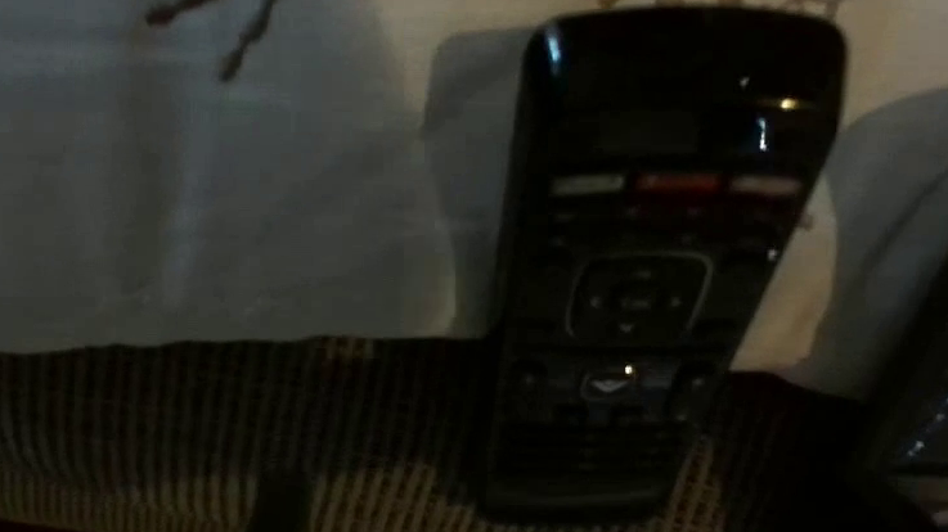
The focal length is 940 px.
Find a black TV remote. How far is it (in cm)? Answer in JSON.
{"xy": [677, 115], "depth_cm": 15.0}
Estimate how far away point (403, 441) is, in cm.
26.5
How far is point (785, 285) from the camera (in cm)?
20.0
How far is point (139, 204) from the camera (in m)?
0.179
